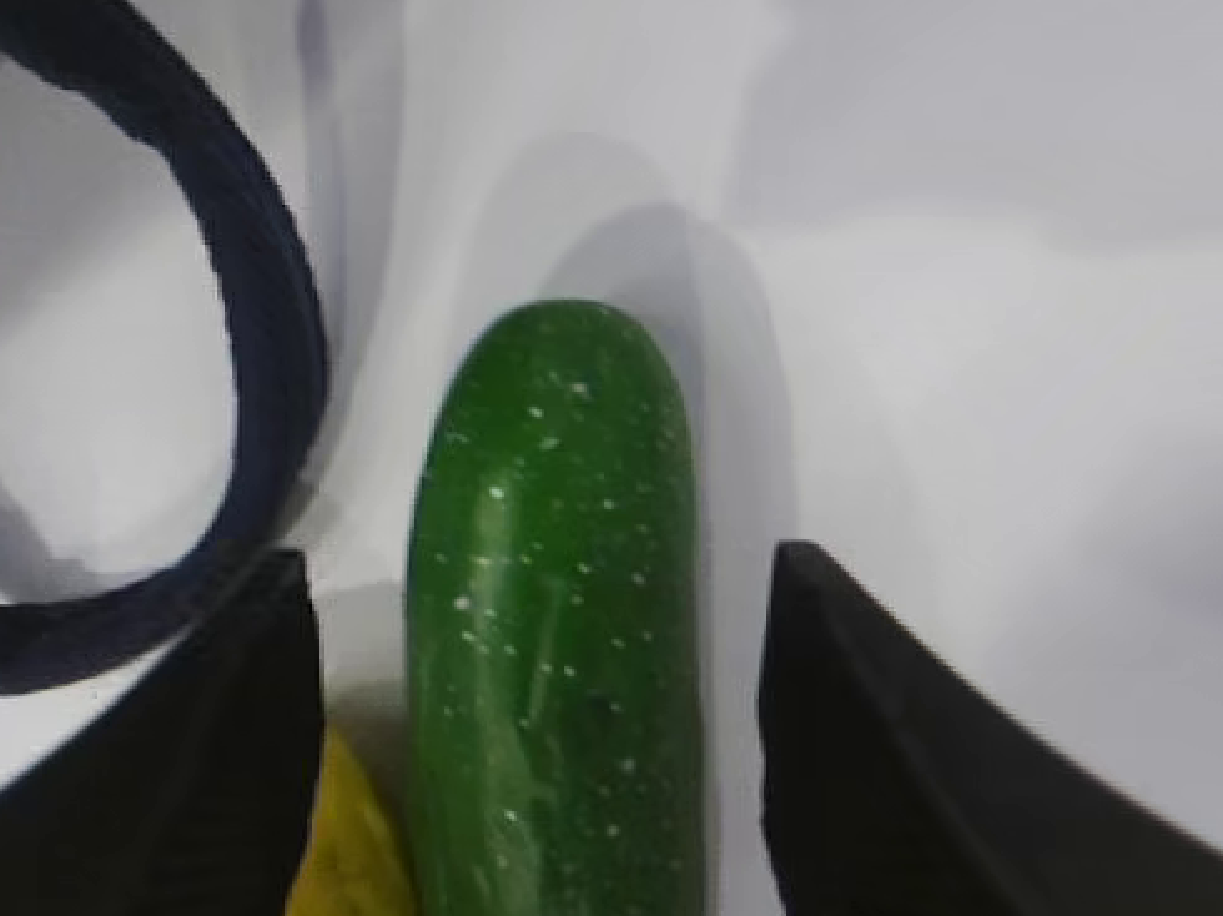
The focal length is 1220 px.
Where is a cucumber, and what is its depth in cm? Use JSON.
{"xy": [557, 667], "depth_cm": 16.1}
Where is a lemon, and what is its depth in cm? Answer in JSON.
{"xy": [353, 904], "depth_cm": 17.3}
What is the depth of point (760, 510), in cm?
20.4
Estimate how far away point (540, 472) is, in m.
0.16
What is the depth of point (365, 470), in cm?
21.5
